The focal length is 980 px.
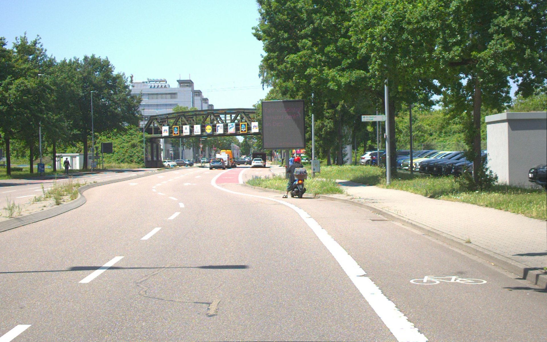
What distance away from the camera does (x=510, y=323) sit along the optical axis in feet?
29.1

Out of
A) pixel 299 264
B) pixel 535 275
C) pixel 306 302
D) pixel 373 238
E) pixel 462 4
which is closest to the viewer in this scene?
pixel 306 302

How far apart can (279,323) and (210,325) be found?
2.08 feet

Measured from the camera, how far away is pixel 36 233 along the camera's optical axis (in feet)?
64.3

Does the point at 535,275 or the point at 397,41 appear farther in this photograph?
the point at 397,41

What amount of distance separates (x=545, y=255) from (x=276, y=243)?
17.1 feet

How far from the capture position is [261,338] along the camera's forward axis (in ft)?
27.1

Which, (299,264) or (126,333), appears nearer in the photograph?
(126,333)

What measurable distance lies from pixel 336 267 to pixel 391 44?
16741 millimetres

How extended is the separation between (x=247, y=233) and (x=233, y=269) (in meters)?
6.24

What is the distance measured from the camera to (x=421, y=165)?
57.0m

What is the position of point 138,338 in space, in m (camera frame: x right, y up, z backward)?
(-1.13, -1.43, -8.23)

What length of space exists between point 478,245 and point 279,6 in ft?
120

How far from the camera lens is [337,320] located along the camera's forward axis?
9.19 m

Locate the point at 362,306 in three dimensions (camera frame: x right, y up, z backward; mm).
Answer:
(921, -1405, -9939)

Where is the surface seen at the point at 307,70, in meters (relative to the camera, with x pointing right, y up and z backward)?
(1.69, 4.55, -46.12)

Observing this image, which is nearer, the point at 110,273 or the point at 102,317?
the point at 102,317

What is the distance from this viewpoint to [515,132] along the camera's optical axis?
35.6 metres

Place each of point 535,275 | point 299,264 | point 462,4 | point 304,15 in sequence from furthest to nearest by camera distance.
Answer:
point 304,15 → point 462,4 → point 299,264 → point 535,275

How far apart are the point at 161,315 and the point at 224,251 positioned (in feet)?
20.7

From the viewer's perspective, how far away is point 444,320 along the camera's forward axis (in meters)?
9.05

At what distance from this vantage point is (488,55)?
90.3ft

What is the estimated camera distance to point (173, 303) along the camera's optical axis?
1013 cm
